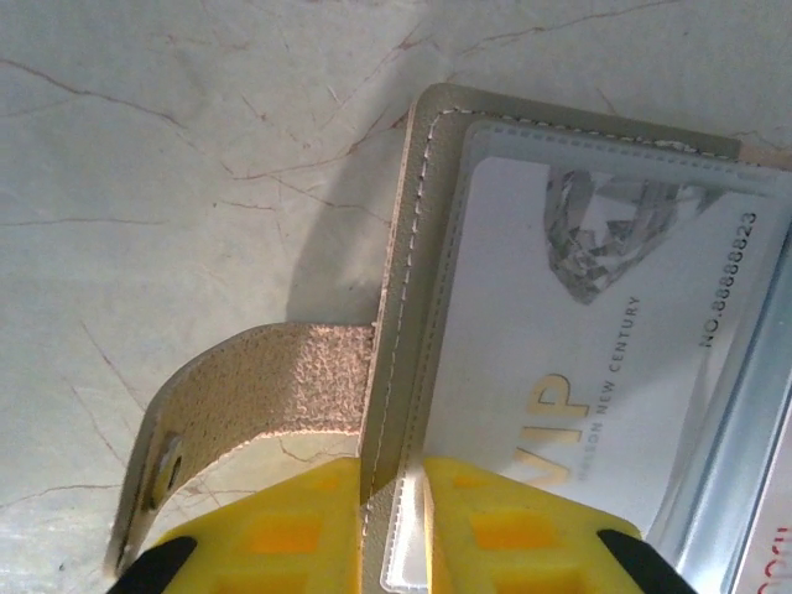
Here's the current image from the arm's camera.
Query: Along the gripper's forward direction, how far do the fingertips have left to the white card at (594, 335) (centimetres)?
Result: 0.6 centimetres.
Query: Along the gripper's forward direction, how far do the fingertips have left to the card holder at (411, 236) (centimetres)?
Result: 0.9 centimetres.
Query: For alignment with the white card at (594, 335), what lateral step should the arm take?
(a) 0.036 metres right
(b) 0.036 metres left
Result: a
